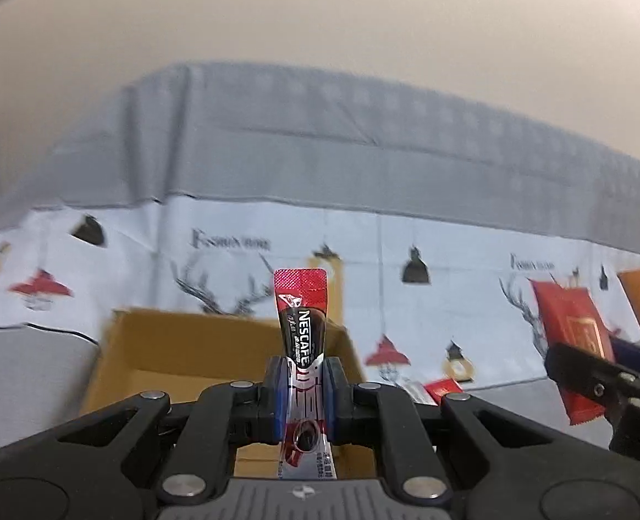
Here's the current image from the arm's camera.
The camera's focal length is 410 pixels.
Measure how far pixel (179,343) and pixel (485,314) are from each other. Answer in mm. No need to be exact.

That's roughly 543 mm.

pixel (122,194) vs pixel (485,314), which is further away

Pixel (485,314), I'd say.

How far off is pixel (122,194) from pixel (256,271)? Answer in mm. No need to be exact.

Around 261 mm, point to point.

